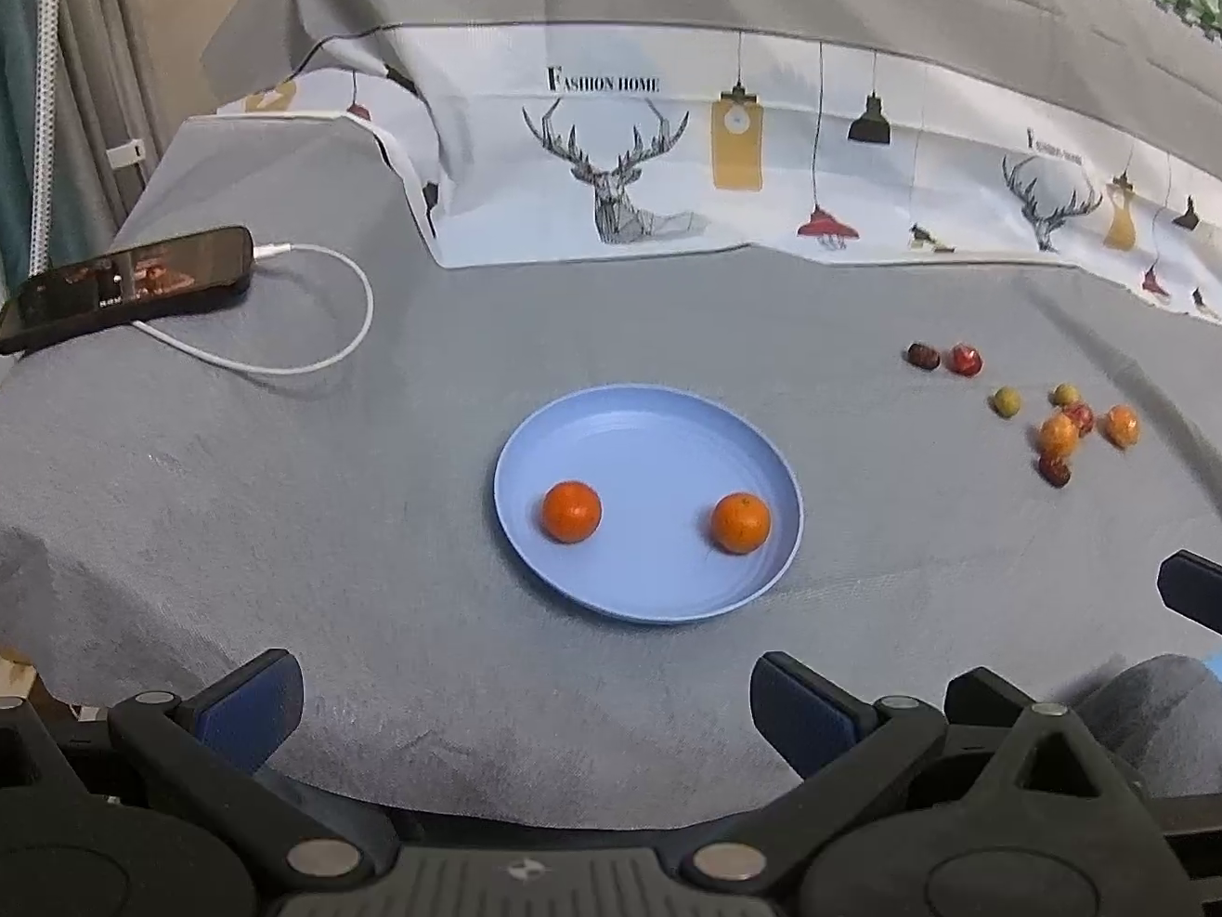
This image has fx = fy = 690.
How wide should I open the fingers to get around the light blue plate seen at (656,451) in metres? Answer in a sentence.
I'd put it at 0.198 m.
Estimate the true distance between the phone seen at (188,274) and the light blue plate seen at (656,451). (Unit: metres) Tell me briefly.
Approximately 0.324 m.
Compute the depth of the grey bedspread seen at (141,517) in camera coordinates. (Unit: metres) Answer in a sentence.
I'd say 0.265 m.
